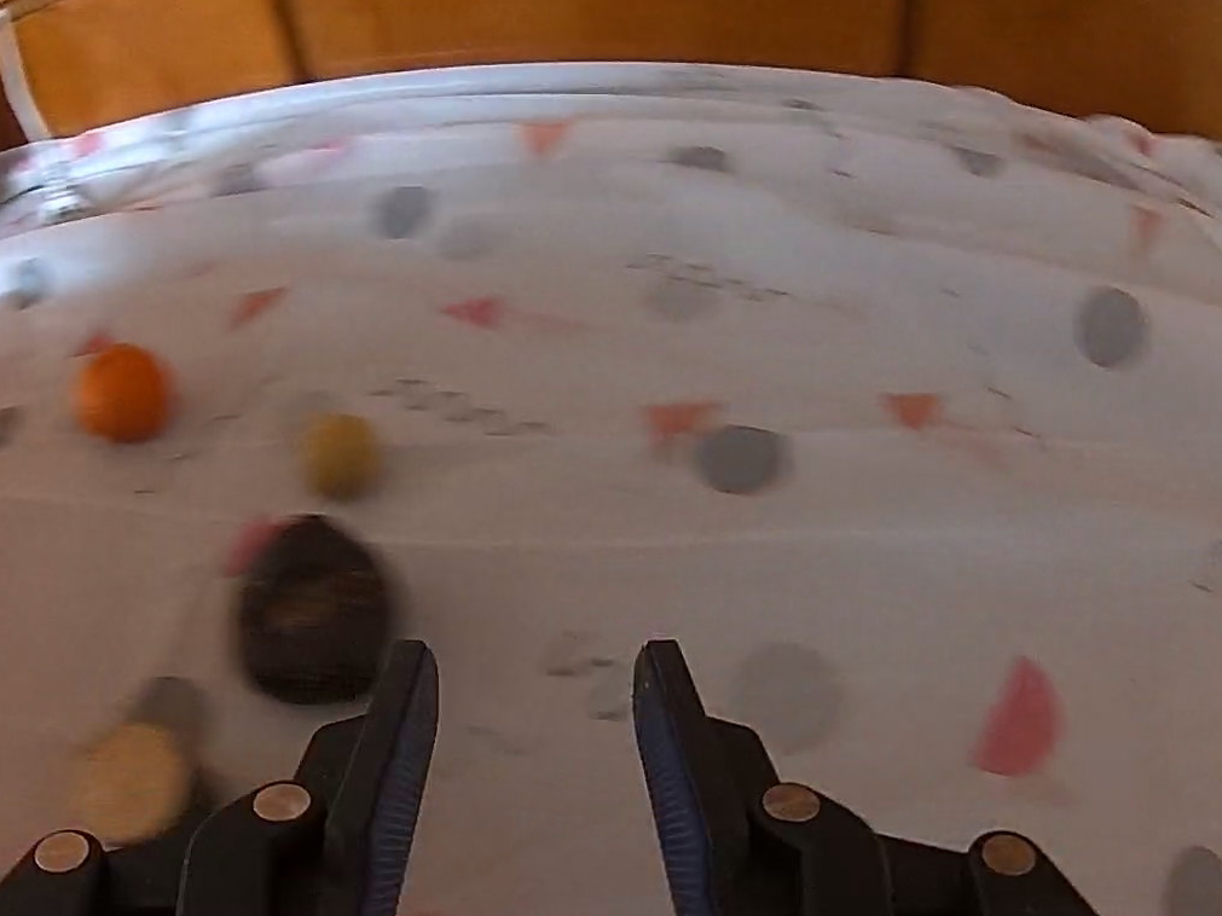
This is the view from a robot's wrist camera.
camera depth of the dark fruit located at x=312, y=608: 17 cm.
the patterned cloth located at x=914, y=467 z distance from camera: 21 cm.
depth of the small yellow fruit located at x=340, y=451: 22 cm.
